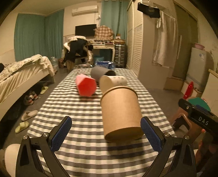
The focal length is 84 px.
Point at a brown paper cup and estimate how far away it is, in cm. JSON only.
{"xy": [120, 113], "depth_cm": 12.7}
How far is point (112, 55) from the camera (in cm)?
241.4
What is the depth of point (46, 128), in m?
0.158
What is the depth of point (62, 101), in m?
0.253
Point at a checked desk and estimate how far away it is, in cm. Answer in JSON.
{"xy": [84, 116], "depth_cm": 21.0}
